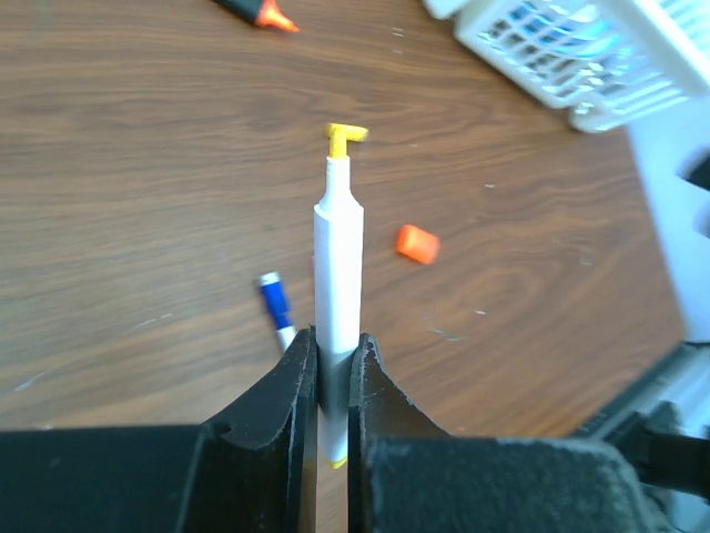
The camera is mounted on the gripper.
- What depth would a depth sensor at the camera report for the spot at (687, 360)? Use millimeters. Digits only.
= 654
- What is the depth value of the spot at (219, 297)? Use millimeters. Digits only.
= 294
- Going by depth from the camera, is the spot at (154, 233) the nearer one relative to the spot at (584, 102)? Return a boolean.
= True
